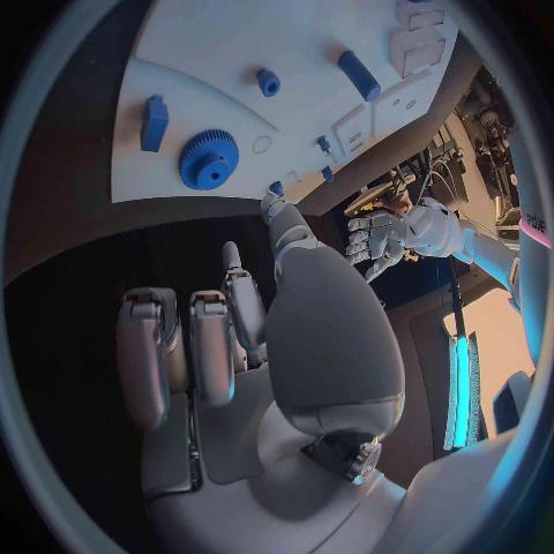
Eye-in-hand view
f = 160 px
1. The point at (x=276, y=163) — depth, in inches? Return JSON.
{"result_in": 8}
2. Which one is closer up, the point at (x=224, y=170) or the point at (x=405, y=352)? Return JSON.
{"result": "point at (x=224, y=170)"}
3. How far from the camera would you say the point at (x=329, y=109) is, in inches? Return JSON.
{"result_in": 5}
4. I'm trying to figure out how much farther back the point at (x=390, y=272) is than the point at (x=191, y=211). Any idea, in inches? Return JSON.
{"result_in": 77}
